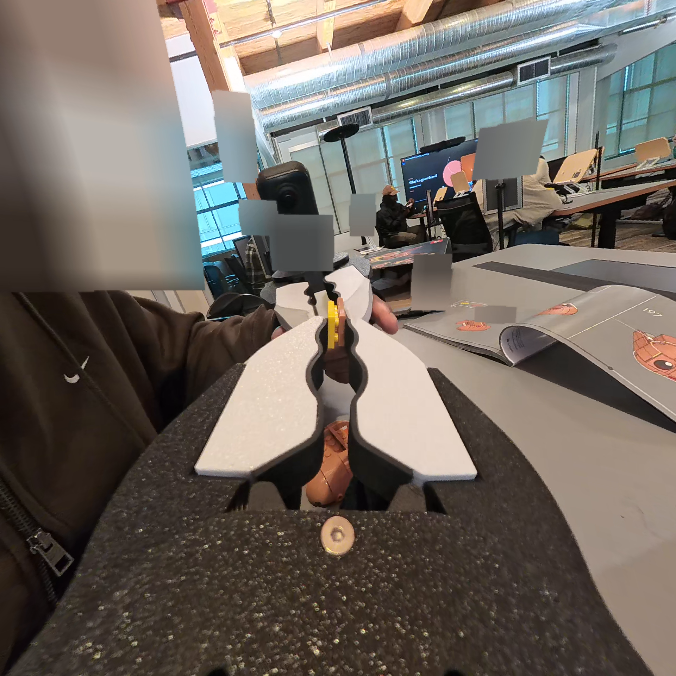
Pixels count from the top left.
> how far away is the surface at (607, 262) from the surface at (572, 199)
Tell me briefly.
The straight-line distance between the surface at (572, 199) and the surface at (607, 262) is 2.42 m.
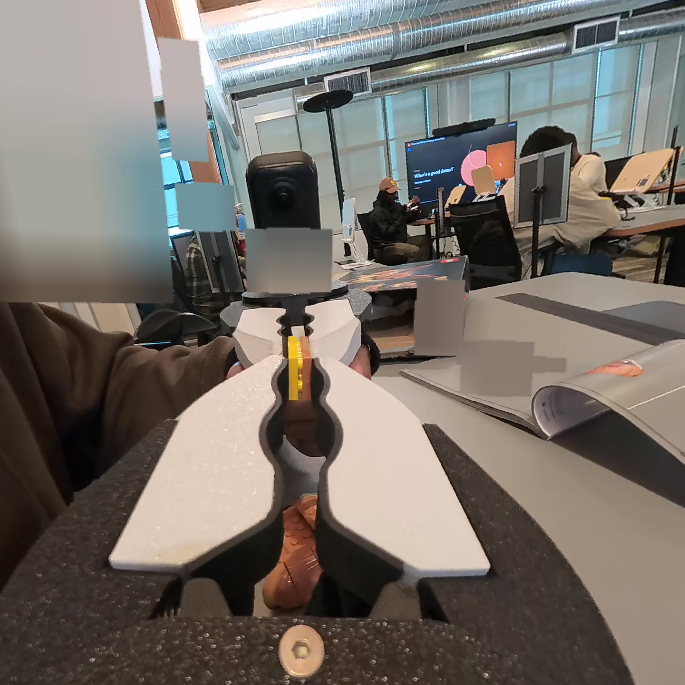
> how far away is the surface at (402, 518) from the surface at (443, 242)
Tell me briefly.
The straight-line distance between the surface at (443, 242) and the surface at (402, 518) is 5.36 m.
